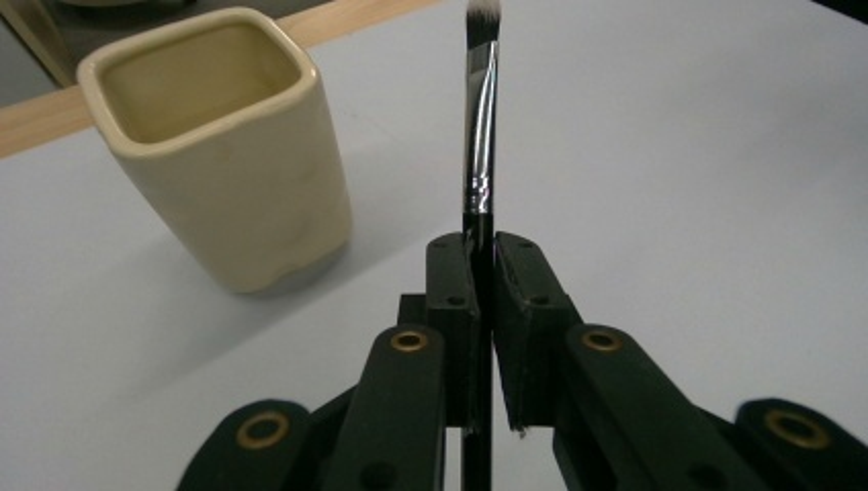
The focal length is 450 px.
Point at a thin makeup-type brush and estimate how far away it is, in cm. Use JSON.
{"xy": [480, 230], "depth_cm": 9.8}
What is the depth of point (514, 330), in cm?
8.2
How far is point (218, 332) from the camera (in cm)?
22.9
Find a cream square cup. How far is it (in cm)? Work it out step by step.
Pixel: (203, 88)
Endpoints: (172, 26), (291, 273)
Apparent size = sqrt((291 - 172)**2 + (273 - 26)**2) = 274 px
True size ~ 12.6 cm
Distance from the camera = focal length * true size / apparent size = 450 * 12.6 / 274 = 20.7 cm
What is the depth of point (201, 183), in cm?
16.8
